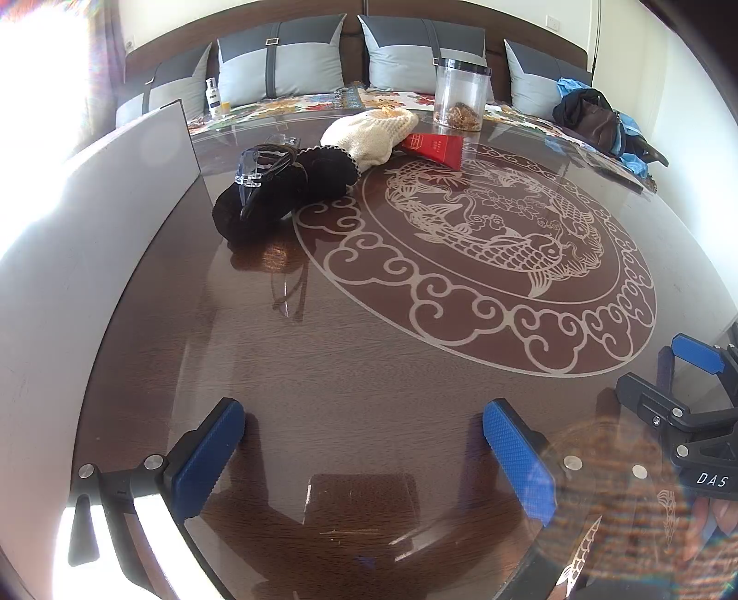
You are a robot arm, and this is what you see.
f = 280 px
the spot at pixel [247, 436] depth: 10.8 centimetres
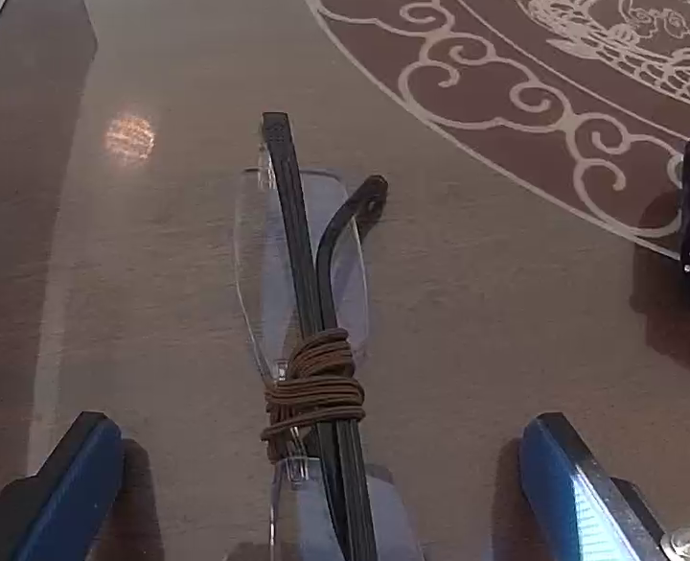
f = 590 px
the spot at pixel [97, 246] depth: 14.7 centimetres
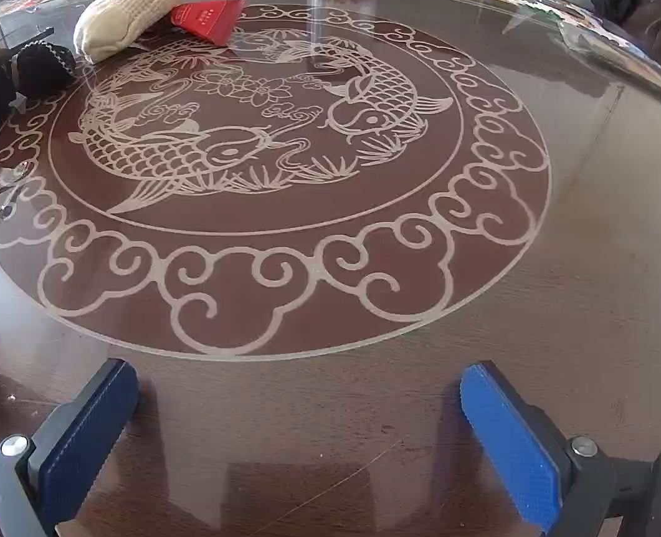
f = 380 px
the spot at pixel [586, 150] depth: 20.5 centimetres
